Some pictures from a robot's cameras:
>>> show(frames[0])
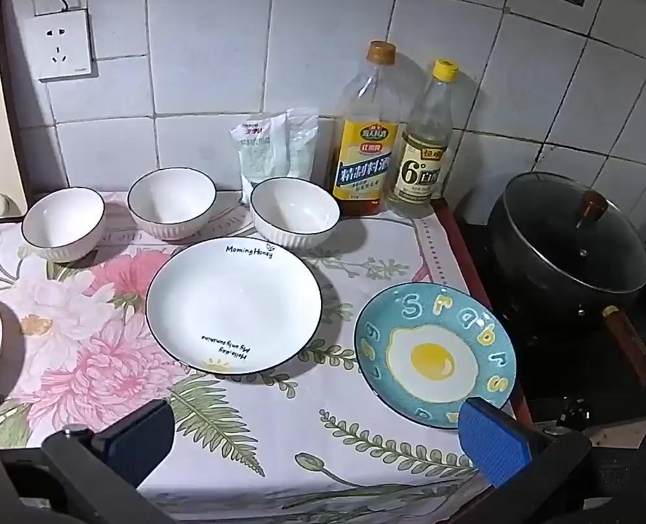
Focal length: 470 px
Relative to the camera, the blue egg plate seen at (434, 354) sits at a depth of 22 inches.
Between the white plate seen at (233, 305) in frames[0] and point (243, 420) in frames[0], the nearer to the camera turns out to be point (243, 420) in frames[0].
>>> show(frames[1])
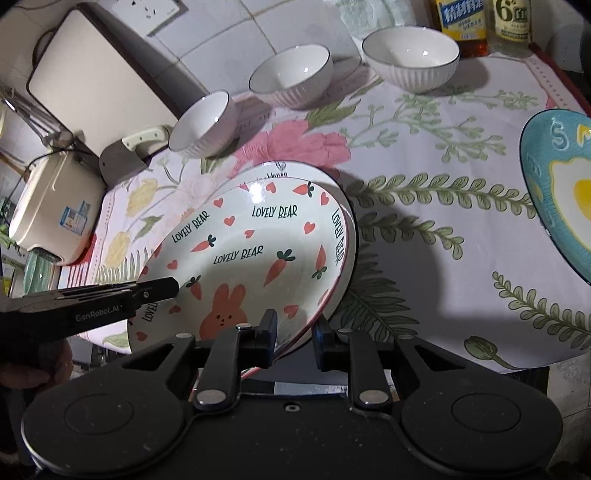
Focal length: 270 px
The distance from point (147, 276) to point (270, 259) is 5 inches.
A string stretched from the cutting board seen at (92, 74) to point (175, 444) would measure 22 inches.
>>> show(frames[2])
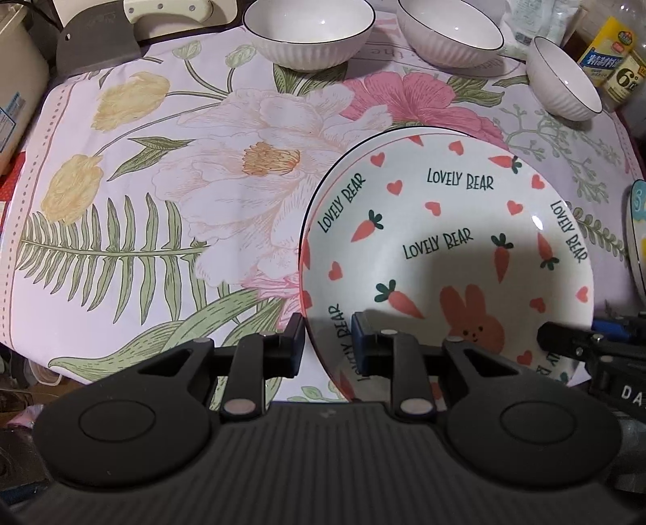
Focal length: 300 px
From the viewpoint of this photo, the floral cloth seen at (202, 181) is 9 inches away.
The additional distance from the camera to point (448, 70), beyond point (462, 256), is 3 inches.
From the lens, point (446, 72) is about 11 inches away.
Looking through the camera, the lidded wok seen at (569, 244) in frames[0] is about 23 inches away.
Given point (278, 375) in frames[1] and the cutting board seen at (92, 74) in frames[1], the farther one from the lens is the cutting board seen at (92, 74) in frames[1].
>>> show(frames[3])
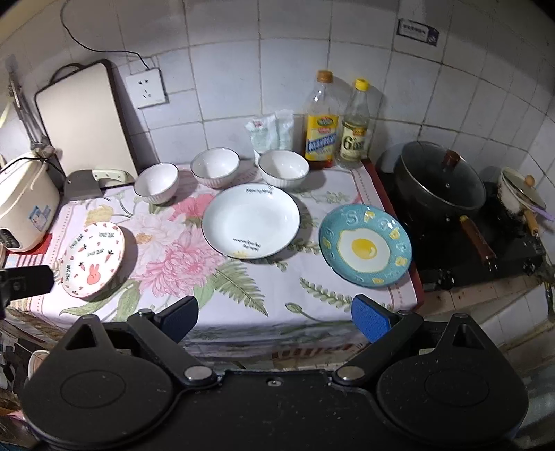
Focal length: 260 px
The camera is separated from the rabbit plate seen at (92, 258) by 20 inches.
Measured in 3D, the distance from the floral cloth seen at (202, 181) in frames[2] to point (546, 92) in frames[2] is 14 inches.
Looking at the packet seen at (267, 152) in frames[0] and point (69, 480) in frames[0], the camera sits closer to point (69, 480) in frames[0].
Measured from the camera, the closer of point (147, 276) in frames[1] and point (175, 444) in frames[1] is point (175, 444) in frames[1].
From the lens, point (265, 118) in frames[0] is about 24 inches away.
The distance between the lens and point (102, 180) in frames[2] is 9 inches.
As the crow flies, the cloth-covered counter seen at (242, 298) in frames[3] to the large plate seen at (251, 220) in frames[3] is 7 inches.
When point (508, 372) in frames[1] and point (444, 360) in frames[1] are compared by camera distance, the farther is point (508, 372) in frames[1].
